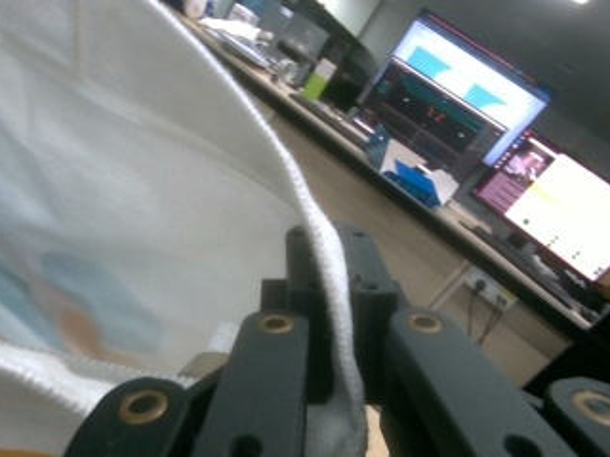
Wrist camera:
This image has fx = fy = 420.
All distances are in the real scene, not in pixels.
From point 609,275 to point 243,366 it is 2237 millimeters.
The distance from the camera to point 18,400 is 116 millimeters.
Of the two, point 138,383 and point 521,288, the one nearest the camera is point 138,383.
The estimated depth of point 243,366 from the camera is 62 millimeters.
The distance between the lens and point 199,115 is 146 millimeters.
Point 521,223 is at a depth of 2043 millimeters.
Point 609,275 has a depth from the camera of 1853 millimeters.
